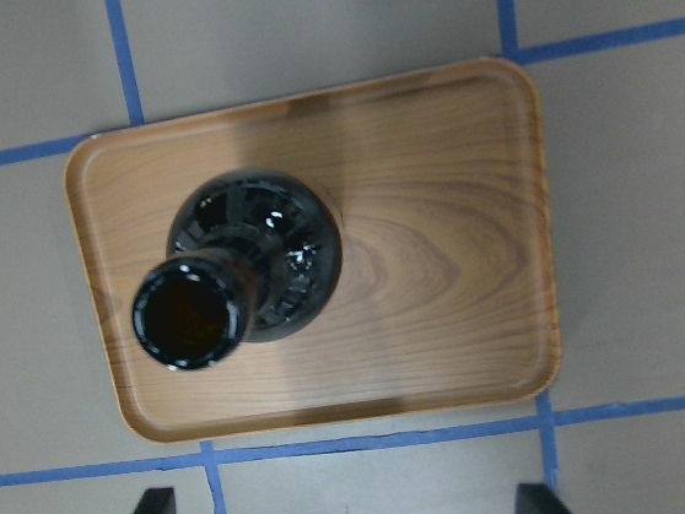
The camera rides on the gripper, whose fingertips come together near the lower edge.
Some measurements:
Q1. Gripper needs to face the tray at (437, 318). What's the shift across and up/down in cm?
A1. right by 8.2cm, up by 1.9cm

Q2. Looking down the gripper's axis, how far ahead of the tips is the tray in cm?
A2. approximately 22.6cm

